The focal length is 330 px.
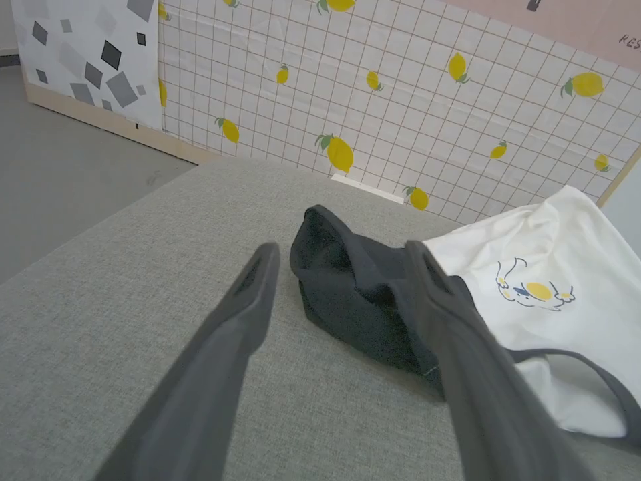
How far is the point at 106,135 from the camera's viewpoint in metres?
1.159

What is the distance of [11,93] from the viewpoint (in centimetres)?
122.3

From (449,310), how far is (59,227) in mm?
950

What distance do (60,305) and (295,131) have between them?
81.9 cm

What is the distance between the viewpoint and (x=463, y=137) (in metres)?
0.829

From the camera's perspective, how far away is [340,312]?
0.753ft

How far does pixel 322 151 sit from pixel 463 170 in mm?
396

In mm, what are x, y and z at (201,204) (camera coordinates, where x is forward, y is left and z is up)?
(342, 123, 38)

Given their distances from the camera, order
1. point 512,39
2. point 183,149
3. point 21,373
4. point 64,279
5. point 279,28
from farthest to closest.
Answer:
point 183,149, point 279,28, point 512,39, point 64,279, point 21,373

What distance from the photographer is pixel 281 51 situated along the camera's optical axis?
83.9 cm

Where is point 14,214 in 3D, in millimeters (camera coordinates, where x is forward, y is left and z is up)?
(781, 739, 63)

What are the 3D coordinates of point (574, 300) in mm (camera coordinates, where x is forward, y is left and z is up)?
(303, -241, -57)

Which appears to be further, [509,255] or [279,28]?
[279,28]

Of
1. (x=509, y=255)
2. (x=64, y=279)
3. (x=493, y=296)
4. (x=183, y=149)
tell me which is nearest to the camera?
(x=64, y=279)

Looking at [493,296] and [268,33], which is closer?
[493,296]

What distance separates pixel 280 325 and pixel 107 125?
122.4cm

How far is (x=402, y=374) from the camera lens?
0.734 feet

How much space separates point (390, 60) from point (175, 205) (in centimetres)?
68.3

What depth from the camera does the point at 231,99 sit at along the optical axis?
947mm

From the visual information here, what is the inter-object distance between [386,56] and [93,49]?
890 millimetres

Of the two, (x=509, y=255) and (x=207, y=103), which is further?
(x=207, y=103)

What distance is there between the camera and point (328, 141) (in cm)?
93.6

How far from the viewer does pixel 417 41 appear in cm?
74.4
